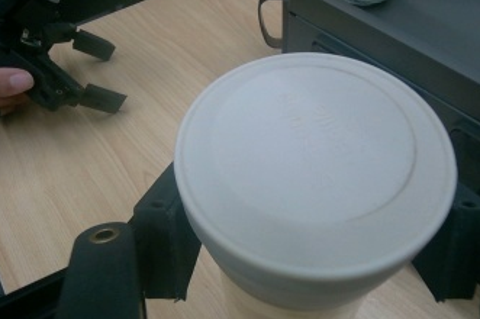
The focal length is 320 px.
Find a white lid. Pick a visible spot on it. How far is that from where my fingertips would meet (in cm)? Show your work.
Where the fingertips would meet: pixel (295, 169), depth ≈ 11.2 cm
White lid: pixel (316, 173), depth ≈ 6.5 cm
Ahead = object depth − fingertip depth = 6.5 − 11.2 = -4.7 cm
Right of the fingertips ≈ 0.1 cm
Down from the fingertips ≈ -0.2 cm
Distance = √(ahead² + right² + down²) = √((-4.7)² + 0.1² + (-0.2)²) = 4.7 cm
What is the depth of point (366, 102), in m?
0.08
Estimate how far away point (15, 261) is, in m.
0.22
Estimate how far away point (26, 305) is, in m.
0.06
